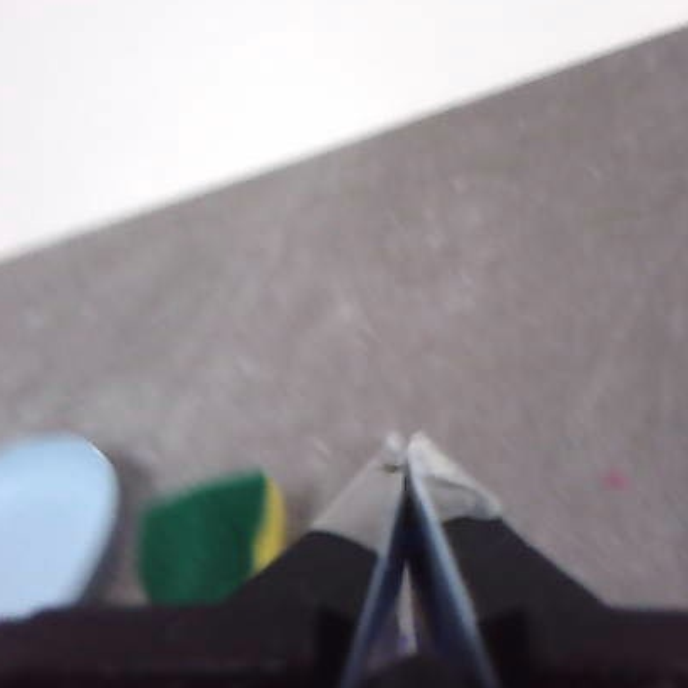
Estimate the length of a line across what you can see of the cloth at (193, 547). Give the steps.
True span ≈ 7.4 cm
Endpoints: (136, 567), (286, 515)
Span in pixels = sqrt((286 - 136)^2 + (567 - 515)^2) = 159 px
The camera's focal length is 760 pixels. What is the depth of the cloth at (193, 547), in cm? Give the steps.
Depth = focal length * true span / span in pixels = 760 * 7.4 / 159 = 35.4 cm
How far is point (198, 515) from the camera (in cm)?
34.7
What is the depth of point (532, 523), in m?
0.321
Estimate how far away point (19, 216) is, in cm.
88.2
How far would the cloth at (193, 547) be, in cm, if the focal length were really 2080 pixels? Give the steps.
Depth = focal length * true span / span in pixels = 2080 * 7.4 / 159 = 96.8 cm
